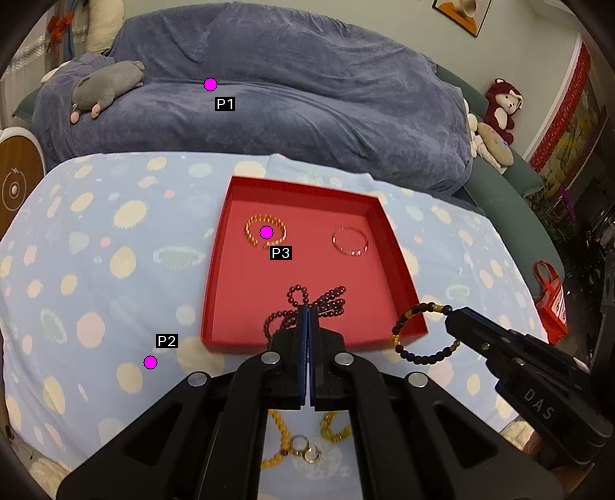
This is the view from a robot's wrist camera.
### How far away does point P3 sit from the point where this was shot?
0.335 meters.

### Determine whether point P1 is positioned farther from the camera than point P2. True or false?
True.

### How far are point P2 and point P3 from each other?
0.232 meters.

